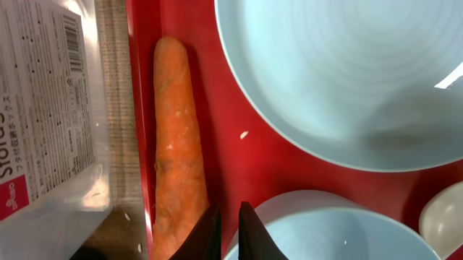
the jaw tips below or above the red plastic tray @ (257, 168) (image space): below
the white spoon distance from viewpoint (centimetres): 14.2
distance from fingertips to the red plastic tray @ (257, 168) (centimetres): 6.0
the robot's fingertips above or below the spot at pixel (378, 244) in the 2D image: above
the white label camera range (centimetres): 9.4
